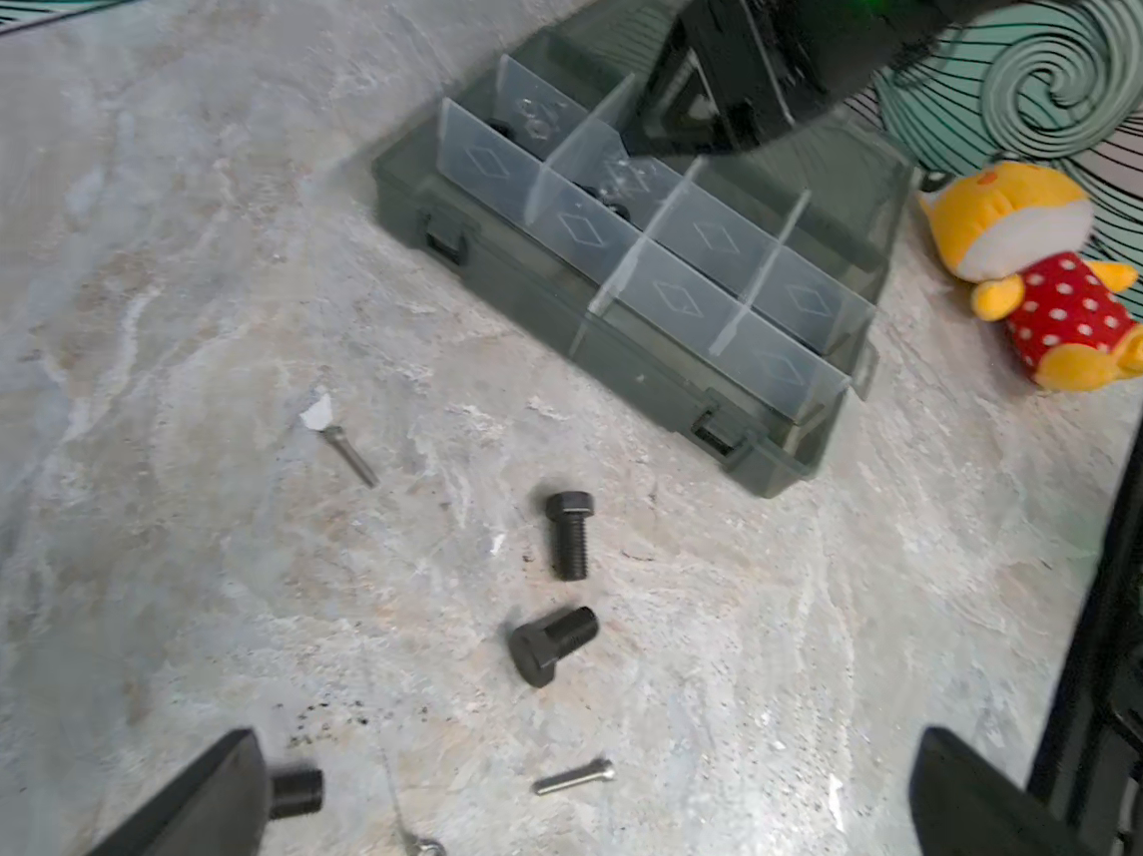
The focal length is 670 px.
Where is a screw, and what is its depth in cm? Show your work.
Pixel: (599, 770)
Opposite edges: (533, 785), (613, 767)
Size in pixels = √((613 − 533)² + (785 − 767)²) = 82 px
Physical size ≈ 3.6 cm
Distance = focal length × physical size ÷ size in pixels = 670 × 3.6 ÷ 82 = 29.4 cm
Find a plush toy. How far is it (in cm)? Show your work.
Pixel: (1012, 217)
Opposite edges: (981, 172), (1111, 381)
Size in pixels = √((1111 − 981)² + (381 − 172)²) = 246 px
Physical size ≈ 17.2 cm
Distance = focal length × physical size ÷ size in pixels = 670 × 17.2 ÷ 246 = 46.8 cm
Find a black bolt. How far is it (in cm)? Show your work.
Pixel: (553, 638)
Opposite edges: (518, 670), (580, 606)
Size in pixels = √((580 − 518)² + (670 − 606)²) = 89 px
Physical size ≈ 4.0 cm
Distance = focal length × physical size ÷ size in pixels = 670 × 4.0 ÷ 89 = 30.1 cm
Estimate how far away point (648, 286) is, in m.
0.414
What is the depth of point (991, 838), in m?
0.076
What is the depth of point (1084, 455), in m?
0.506
